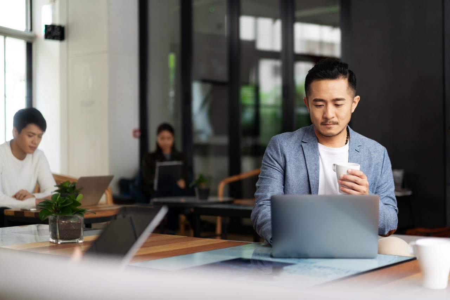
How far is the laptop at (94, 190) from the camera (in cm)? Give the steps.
Opposite edges: (76, 183), (110, 183)
Actual size ≈ 22.7 cm
Size in pixels = 110 - 76 = 34 px
Focal length ≈ 520 px
Distance = focal length × actual size / size in pixels = 520 × 22.7 / 34 = 347.2 cm
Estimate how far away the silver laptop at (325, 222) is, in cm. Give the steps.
Opposite edges: (271, 226), (378, 226)
Actual size ≈ 29.7 cm
Size in pixels = 378 - 271 = 107 px
Distance = focal length × actual size / size in pixels = 520 × 29.7 / 107 = 144.3 cm
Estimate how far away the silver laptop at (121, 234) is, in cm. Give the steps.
Opposite edges: (84, 254), (168, 207)
Actual size ≈ 23.3 cm
Size in pixels = √((168 - 84)² + (254 - 207)²) = 96 px
Distance = focal length × actual size / size in pixels = 520 × 23.3 / 96 = 126.2 cm
